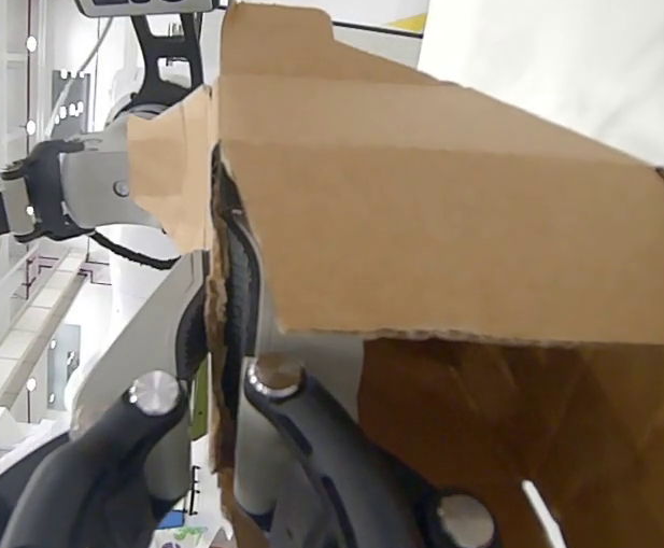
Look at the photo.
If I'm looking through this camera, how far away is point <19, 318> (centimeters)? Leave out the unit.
625.5
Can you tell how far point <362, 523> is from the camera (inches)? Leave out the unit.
2.7
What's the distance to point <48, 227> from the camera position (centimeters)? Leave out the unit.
21.9
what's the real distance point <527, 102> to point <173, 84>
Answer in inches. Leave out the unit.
9.9
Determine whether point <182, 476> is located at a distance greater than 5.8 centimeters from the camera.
yes
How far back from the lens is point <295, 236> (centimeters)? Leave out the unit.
7.6
